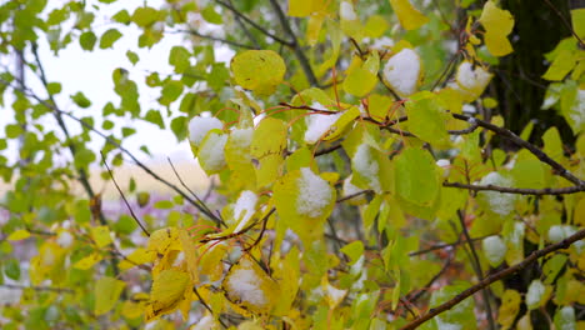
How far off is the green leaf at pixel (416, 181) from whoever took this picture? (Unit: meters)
Roughly 0.497 m from the viewpoint.
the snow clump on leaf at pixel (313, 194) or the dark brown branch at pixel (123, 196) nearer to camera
I'd say the snow clump on leaf.
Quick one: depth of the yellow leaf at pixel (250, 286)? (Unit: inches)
About 20.7 in from the camera.
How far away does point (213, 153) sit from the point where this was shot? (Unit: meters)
Roughly 0.535 m.
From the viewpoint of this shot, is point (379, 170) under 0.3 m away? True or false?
False.
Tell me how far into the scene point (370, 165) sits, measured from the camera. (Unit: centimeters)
About 49.4 cm.
